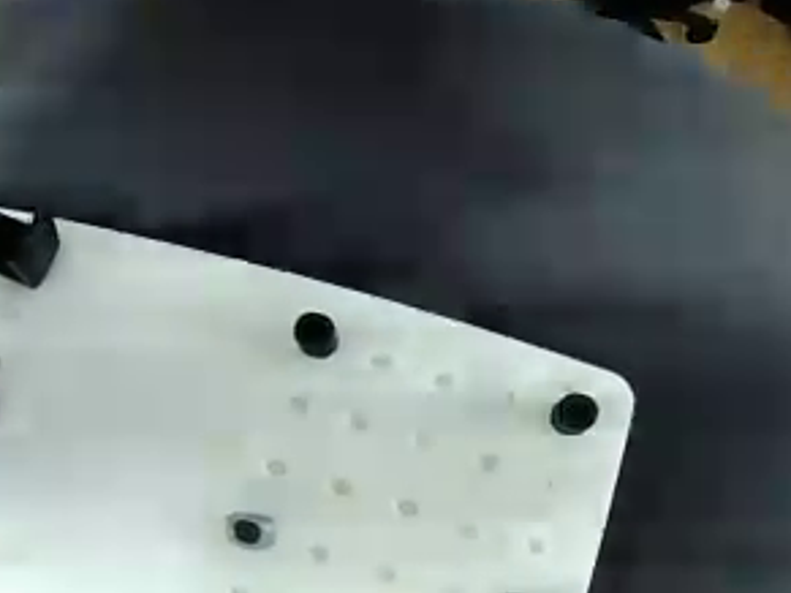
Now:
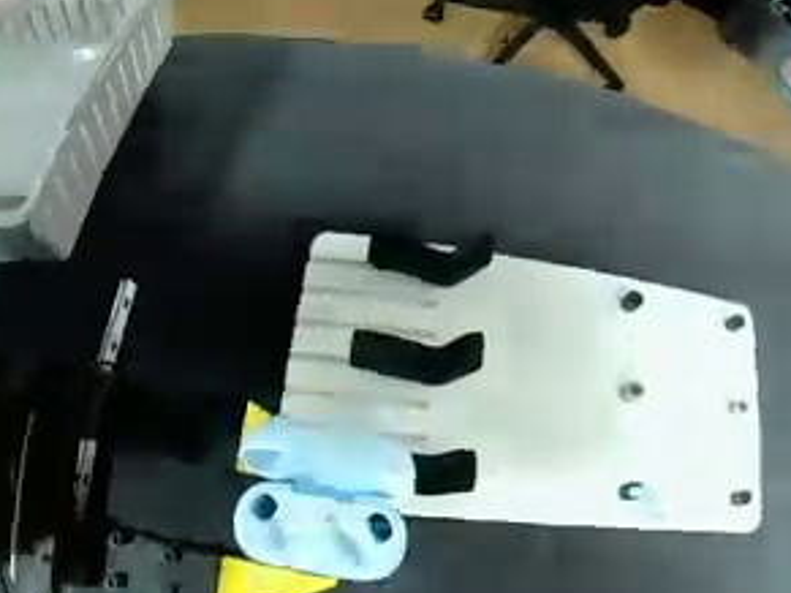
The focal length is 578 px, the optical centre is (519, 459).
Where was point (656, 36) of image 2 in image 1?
[744, 50]
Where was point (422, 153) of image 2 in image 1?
[130, 83]
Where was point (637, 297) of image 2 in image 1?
[322, 330]
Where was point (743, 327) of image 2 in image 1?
[599, 422]
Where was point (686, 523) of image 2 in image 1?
out of view
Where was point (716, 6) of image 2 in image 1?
out of view
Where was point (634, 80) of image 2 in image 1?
hidden
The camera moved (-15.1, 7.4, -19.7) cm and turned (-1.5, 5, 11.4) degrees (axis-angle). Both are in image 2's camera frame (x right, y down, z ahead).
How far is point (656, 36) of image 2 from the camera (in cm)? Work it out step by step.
Same point in image 1: (744, 50)
Lens distortion: too large to triangulate
Depth by eye ≈ 144.7 cm
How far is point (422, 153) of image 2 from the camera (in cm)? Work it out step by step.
Same point in image 1: (130, 83)
Lens distortion: too large to triangulate
Depth by eye ≈ 34.5 cm
